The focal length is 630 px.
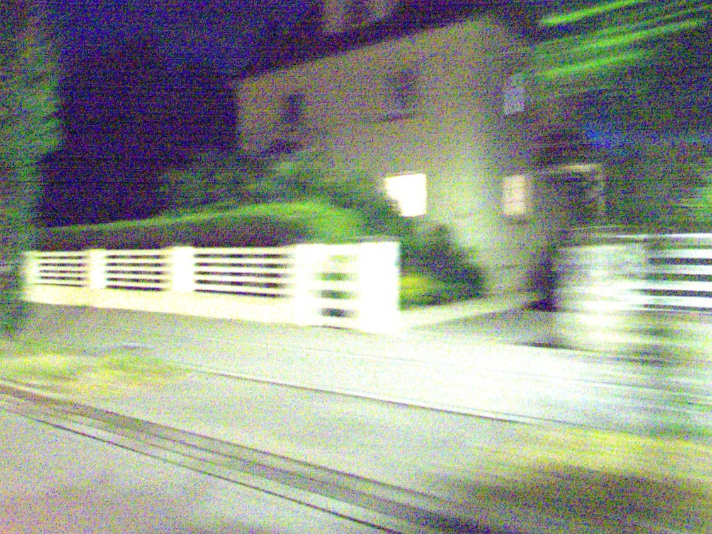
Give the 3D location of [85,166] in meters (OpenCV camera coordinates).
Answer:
(-9.41, -3.40, 20.90)

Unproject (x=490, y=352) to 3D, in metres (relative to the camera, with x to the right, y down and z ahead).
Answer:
(1.63, 1.02, 8.02)

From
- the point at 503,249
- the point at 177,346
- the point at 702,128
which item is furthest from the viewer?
the point at 503,249

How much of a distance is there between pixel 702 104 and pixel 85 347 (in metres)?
8.50

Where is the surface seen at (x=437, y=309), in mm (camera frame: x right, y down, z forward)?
(1699, 873, 13725)

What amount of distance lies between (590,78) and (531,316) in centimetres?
905

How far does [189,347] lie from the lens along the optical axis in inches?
355

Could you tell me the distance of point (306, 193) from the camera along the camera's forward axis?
42.9ft

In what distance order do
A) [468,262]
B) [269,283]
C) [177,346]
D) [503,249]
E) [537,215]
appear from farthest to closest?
[537,215]
[503,249]
[468,262]
[269,283]
[177,346]

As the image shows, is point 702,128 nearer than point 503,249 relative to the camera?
Yes

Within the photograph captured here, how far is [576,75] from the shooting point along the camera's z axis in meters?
4.50

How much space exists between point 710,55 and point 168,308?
1100 centimetres

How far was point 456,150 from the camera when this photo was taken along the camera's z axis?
17006mm

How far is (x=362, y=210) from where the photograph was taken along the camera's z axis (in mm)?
12560

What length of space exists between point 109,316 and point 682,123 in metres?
11.6

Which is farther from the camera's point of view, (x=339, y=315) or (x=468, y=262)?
(x=468, y=262)

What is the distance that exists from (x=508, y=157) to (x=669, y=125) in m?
14.3

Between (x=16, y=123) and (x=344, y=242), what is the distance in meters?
5.63

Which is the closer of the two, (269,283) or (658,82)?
(658,82)

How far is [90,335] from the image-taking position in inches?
410

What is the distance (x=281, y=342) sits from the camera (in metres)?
9.18

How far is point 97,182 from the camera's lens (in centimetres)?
2111

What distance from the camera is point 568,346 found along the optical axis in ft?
29.0
